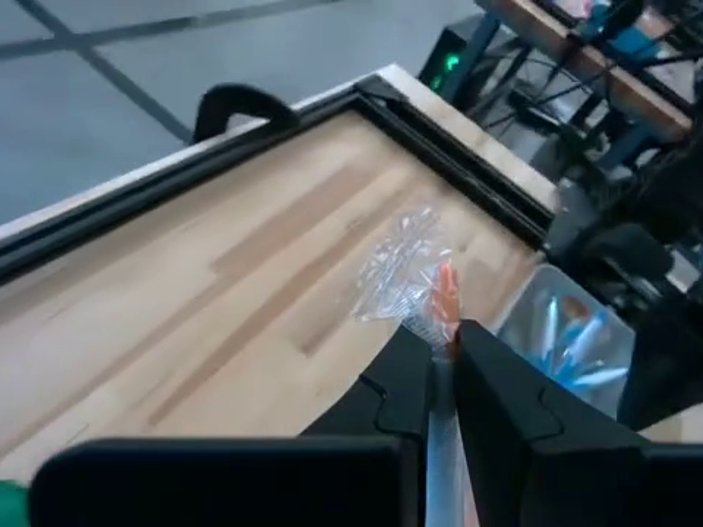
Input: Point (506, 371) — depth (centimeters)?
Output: Relative to the camera, point (506, 371) sits at a depth of 7.6 centimetres.
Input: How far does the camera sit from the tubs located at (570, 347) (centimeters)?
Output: The picture puts the tubs located at (570, 347) at a depth of 41.7 centimetres.
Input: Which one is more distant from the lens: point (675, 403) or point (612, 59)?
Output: Comparing point (612, 59) and point (675, 403), the more distant object is point (612, 59).
